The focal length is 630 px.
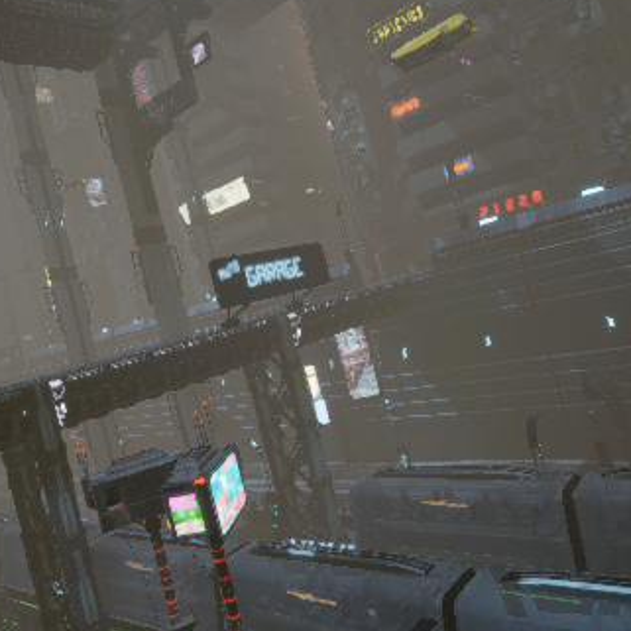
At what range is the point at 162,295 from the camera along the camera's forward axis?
3799 cm

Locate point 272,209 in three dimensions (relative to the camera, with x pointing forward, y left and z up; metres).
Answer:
(64.34, 4.84, 11.07)

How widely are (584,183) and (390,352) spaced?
60.2ft

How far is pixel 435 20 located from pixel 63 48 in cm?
2910

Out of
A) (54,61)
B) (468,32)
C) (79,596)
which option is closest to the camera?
(79,596)

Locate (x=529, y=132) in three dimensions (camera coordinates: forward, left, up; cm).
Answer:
(4832, -1523, 1356)

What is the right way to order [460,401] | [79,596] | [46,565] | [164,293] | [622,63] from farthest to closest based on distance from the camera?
[622,63], [460,401], [164,293], [46,565], [79,596]

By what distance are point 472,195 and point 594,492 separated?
30544 mm

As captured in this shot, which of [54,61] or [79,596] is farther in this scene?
[54,61]

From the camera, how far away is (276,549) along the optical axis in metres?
20.4

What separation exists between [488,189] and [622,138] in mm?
8683

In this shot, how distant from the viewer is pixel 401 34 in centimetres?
4879

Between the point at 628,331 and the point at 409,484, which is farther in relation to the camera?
the point at 409,484

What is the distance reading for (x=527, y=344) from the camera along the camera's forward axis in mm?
38635

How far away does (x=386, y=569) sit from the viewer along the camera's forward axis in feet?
58.7

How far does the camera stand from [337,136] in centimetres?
5520

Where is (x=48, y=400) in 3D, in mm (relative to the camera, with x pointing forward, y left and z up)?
(21219, 9516, -2963)

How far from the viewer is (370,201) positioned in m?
55.1

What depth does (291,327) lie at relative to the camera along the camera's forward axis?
107 ft

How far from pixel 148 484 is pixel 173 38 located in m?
27.6

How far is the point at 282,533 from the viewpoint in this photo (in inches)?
1387

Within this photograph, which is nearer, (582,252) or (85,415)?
(85,415)

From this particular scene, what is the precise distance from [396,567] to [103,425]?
32.6 meters
